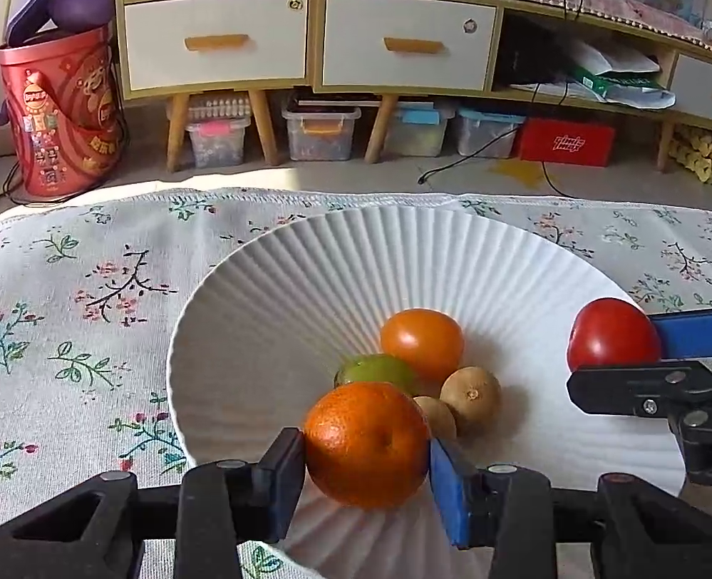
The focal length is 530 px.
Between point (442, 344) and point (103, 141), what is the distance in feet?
3.472

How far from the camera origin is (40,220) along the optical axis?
0.962 ft

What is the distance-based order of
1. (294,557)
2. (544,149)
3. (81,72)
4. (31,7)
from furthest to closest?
(544,149), (81,72), (31,7), (294,557)

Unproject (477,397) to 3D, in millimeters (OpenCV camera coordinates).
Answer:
(47, 42, 200)

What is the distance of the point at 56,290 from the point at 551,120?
122.8 cm

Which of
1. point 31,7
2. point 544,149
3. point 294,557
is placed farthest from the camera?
point 544,149

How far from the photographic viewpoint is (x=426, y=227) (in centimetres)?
27.8

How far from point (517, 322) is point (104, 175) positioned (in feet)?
3.504

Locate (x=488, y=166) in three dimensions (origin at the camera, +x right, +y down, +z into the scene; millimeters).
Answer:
(319, -300, 1238)

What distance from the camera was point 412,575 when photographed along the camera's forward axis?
134mm

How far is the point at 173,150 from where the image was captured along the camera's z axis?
3.545 ft

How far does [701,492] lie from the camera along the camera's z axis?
0.189 m

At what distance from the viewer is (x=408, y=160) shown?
4.014 ft

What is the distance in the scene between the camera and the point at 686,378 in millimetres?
127

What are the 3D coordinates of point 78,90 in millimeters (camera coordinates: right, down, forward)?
(-568, -415, 933)

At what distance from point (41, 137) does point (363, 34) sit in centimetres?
68.9

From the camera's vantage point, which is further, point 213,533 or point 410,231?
point 410,231

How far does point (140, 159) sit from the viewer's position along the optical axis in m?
1.126

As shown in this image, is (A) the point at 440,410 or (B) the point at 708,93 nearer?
(A) the point at 440,410

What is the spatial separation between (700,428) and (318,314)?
16.9 cm

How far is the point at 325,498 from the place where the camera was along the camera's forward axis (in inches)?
6.39

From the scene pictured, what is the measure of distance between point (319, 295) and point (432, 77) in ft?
3.103

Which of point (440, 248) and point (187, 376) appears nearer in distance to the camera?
point (187, 376)
